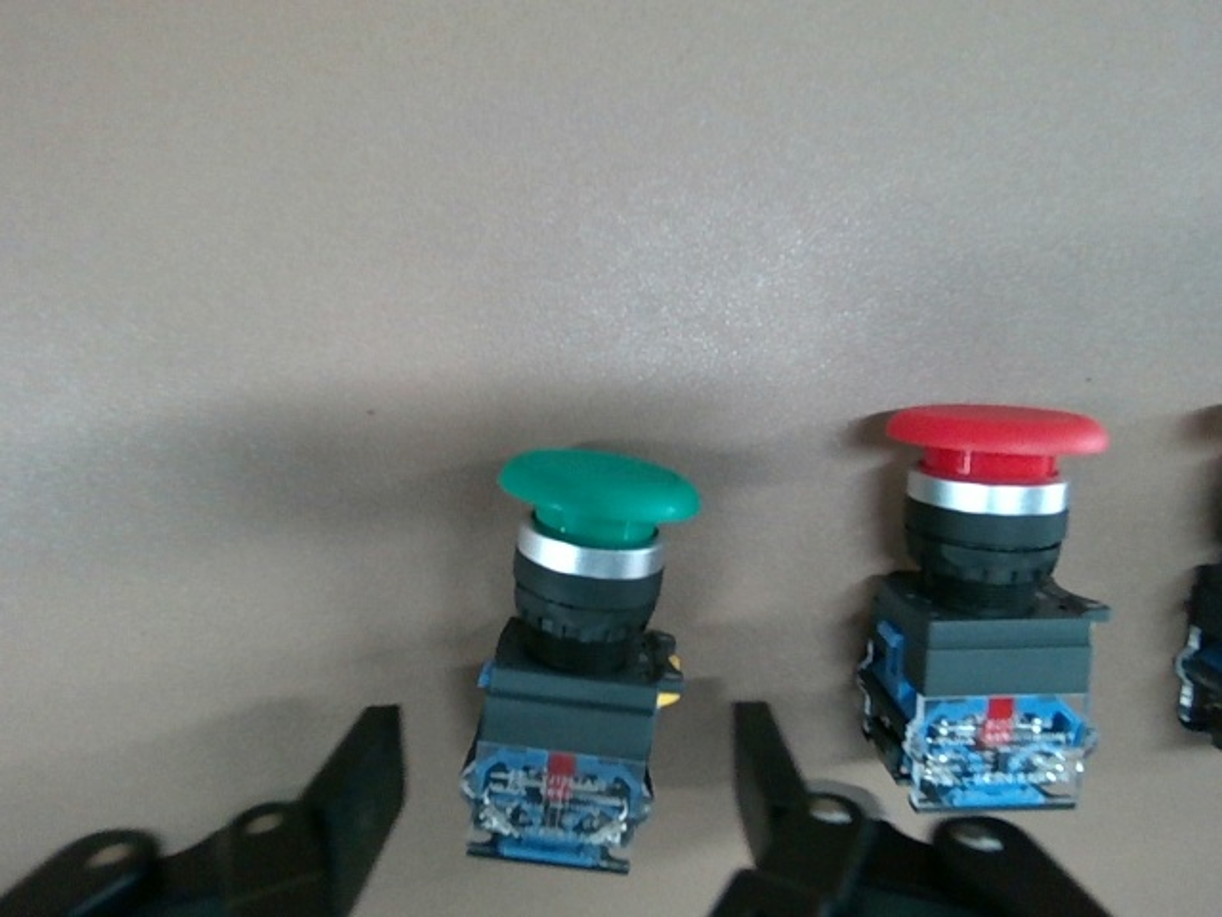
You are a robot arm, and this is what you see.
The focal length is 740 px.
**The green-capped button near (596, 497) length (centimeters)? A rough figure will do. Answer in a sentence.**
Measured along its longest side, the green-capped button near (596, 497) is about 4 cm.

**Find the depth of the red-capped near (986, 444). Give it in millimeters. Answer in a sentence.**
The z-distance from the camera to the red-capped near (986, 444) is 130 mm.

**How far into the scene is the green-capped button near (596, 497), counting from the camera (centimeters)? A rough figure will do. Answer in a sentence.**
The green-capped button near (596, 497) sits 13 cm from the camera.

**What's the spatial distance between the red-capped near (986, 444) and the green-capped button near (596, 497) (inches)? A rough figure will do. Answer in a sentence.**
The segment joining the red-capped near (986, 444) and the green-capped button near (596, 497) has a length of 3 in.

